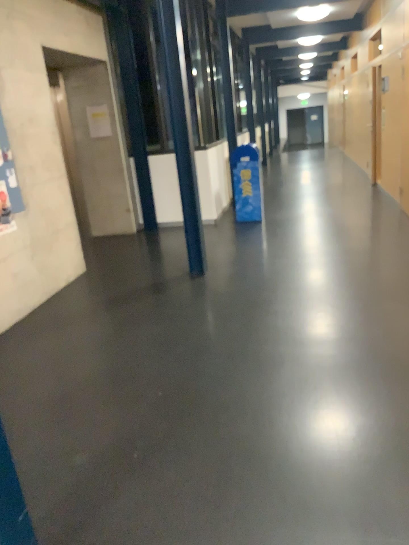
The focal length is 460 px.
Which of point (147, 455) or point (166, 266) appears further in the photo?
point (166, 266)

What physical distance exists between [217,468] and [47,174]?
3.36 meters

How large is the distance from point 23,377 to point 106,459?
1.11 meters

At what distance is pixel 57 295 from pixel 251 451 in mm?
2870

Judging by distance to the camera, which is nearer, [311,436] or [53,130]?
[311,436]

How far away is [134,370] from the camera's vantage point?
2.89m

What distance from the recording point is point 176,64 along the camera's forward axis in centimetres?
407

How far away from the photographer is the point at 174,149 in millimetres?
4277

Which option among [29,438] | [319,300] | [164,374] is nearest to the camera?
[29,438]

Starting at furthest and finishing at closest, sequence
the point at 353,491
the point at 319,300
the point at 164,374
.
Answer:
the point at 319,300
the point at 164,374
the point at 353,491

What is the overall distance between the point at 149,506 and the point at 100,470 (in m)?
0.34

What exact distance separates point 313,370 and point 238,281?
5.50ft

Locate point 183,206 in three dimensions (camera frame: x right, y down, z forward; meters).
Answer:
(-0.19, -0.57, 4.37)

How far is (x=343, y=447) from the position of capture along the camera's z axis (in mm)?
2031

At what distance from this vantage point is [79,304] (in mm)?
4109

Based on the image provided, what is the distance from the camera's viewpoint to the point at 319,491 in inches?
71.2

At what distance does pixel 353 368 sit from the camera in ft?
8.61

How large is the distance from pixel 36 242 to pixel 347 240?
3.17 m

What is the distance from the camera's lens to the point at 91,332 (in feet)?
11.5

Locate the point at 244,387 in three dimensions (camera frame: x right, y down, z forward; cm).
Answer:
(23, 68, 258)

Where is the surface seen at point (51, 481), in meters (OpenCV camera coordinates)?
(-0.67, 0.95, 2.03)

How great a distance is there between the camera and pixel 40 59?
4.38 meters

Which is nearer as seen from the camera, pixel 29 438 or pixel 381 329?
pixel 29 438
